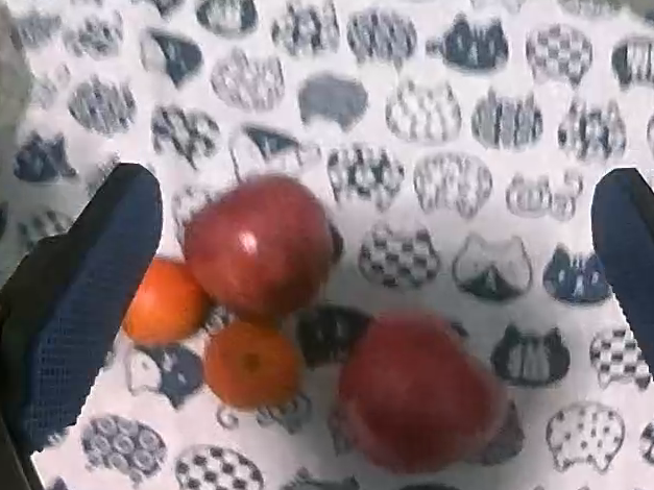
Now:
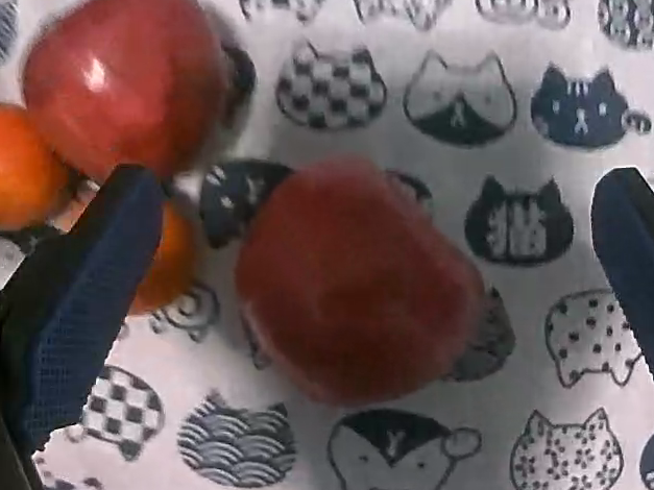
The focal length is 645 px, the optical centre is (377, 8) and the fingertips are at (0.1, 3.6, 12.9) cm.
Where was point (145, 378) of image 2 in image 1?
[250, 458]
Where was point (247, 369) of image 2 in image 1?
[330, 453]
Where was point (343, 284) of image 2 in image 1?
[405, 392]
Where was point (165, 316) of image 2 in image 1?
[269, 413]
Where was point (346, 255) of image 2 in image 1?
[408, 372]
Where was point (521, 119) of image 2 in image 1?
[535, 284]
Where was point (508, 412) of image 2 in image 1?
[518, 487]
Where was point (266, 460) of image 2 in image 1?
out of view
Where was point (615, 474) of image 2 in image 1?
out of view
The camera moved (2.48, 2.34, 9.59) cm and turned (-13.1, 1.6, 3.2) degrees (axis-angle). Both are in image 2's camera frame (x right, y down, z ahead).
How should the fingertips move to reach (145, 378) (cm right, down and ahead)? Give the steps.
Same point in image 1: (250, 458)
Lens distortion: too large to triangulate
Estimated depth ≈ 18.8 cm
Right of the camera ≈ -8.1 cm
Down from the camera ≈ 13.0 cm
Offset = (right, down, depth) - fingertips = (-8.1, 13.0, 18.8) - (0.1, 3.6, 12.9) = (-8.2, 9.4, 5.9) cm
Between the fingers? no
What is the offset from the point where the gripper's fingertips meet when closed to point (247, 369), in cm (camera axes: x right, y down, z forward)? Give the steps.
Same point in image 1: (330, 453)
Lens distortion: too large to triangulate
Estimated depth ≈ 19.3 cm
Right of the camera ≈ -4.4 cm
Down from the camera ≈ 12.4 cm
Offset = (right, down, depth) - fingertips = (-4.4, 12.4, 19.3) - (0.1, 3.6, 12.9) = (-4.5, 8.8, 6.4) cm
Between the fingers? no
